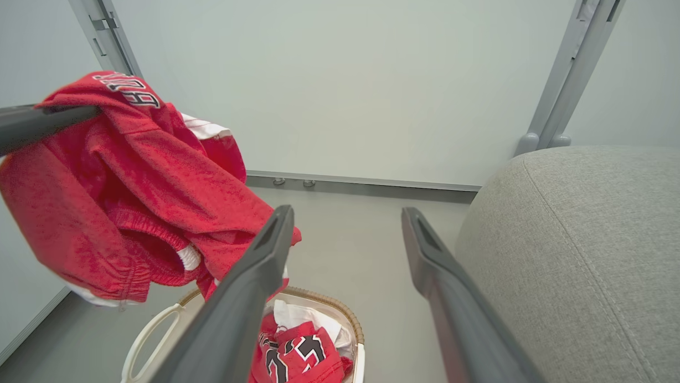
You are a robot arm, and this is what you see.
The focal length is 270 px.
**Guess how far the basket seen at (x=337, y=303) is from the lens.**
Looks like 40 cm.

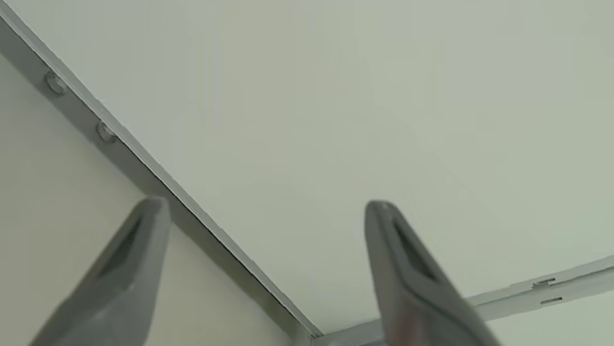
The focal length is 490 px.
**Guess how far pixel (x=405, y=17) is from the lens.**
Looks like 56 cm.

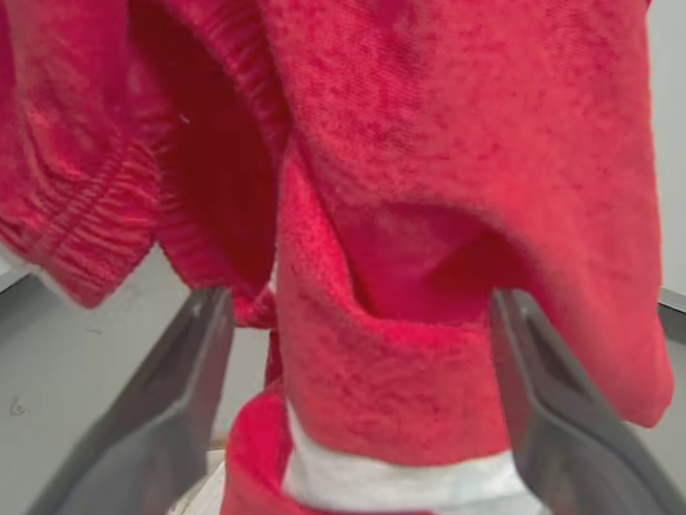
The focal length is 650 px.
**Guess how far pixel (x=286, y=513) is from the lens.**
Looks like 15 cm.

